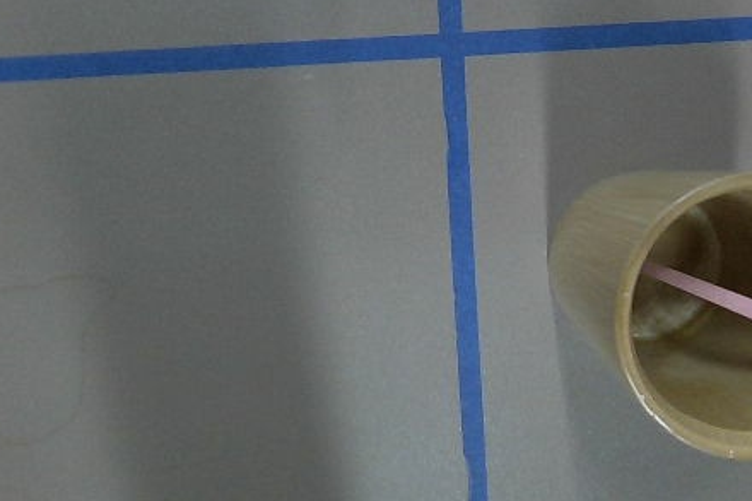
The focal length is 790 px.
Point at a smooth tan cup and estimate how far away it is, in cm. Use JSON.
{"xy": [732, 385], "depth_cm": 26.8}
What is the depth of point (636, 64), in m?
0.337
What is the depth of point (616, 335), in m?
0.221
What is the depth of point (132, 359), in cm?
34.3
